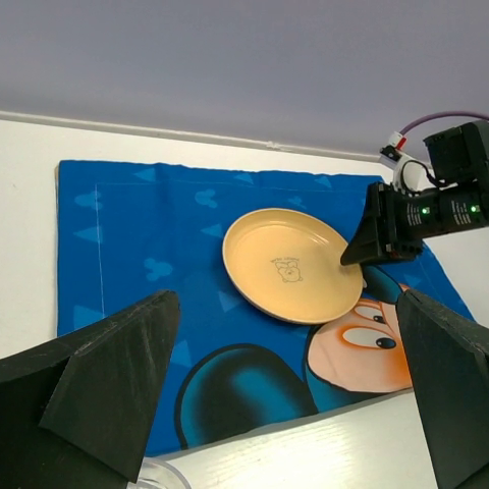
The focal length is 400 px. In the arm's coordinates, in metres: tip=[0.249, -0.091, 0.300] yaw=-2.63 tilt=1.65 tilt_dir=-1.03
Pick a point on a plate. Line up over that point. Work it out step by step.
Plate: at (281, 252)
Spot straight below the gripper: (181, 485)
Gap right in the picture ≈ 0.080 m
Gap up in the picture ≈ 0.300 m
Picture right, in the arm's axes = (cos(yaw), sin(yaw)) = (cos(-2.63), sin(-2.63)) = (-0.872, -0.490)
Picture up, in the arm's axes = (-sin(yaw), cos(yaw)) = (0.490, -0.872)
Move = gap right × picture right + gap up × picture up = 0.080 × (-0.872, -0.490) + 0.300 × (0.490, -0.872) = (0.077, -0.301) m
Goal = tip + move = (0.249, -0.091) + (0.077, -0.301) = (0.326, -0.392) m
Length of the move = √(0.077² + (-0.301)²) = 0.311 m
Lined up before the move (within 0.02 m)? 0.311 ≥ 0.02, so no
